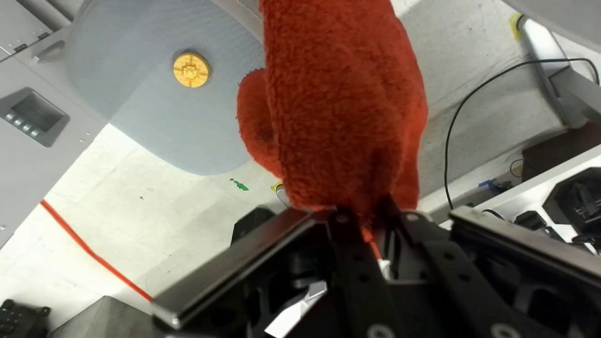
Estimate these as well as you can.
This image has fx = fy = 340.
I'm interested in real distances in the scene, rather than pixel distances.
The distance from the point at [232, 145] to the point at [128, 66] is 28.1 cm.
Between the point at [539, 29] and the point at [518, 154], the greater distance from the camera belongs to the point at [518, 154].
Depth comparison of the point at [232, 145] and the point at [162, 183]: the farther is the point at [162, 183].
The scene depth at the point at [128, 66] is 74.2 cm.
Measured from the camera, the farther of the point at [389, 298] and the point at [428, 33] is the point at [428, 33].
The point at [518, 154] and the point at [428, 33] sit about 63.2 cm from each other.
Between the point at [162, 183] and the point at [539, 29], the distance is 149.4 cm.
